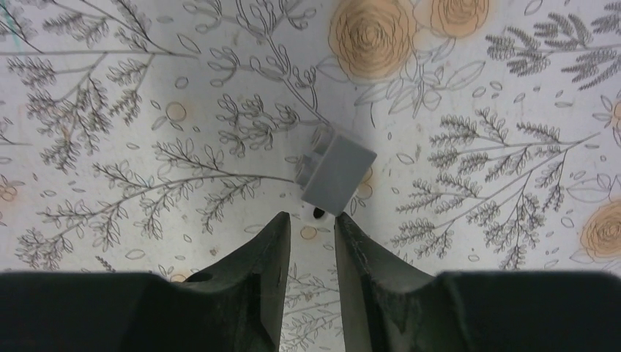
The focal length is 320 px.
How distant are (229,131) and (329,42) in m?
0.06

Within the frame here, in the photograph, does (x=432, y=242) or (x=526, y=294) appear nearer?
(x=526, y=294)

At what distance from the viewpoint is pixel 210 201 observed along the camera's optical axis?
163mm

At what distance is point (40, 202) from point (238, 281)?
15.0 centimetres

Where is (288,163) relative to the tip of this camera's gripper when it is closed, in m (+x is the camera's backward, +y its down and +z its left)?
(-0.009, -0.026, 0.011)

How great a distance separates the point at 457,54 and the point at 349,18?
5.3cm

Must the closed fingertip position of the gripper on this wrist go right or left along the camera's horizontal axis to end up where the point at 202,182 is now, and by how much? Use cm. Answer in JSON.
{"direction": "left", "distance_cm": 5.5}

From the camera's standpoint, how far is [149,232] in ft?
0.55

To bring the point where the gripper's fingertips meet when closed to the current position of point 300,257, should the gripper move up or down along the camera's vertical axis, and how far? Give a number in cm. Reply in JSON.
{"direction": "down", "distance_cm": 2.5}

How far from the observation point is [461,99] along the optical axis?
6.05 inches

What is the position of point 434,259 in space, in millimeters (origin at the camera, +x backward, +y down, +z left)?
(-183, 46, -70)

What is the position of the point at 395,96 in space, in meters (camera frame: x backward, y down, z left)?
(-0.151, -0.040, -0.039)

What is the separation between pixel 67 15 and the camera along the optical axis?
0.13 m

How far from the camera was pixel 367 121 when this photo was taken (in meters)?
0.15

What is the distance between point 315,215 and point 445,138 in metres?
0.08

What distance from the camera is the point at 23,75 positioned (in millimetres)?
138

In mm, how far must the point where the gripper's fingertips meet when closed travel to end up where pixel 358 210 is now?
32

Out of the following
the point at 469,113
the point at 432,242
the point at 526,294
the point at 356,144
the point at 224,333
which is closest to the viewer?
the point at 526,294

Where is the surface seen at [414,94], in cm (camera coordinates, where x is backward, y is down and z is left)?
(-15.2, -4.1, -4.9)

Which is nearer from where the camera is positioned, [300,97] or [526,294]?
[526,294]

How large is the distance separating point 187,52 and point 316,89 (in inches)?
2.36

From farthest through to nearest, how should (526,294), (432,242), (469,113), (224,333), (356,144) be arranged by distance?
(432,242) → (469,113) → (356,144) → (224,333) → (526,294)

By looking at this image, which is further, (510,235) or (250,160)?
(510,235)

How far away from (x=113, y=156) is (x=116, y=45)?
0.05 m

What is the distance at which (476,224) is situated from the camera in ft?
0.58

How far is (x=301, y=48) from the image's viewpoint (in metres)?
0.14

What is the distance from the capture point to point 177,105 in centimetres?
14.6
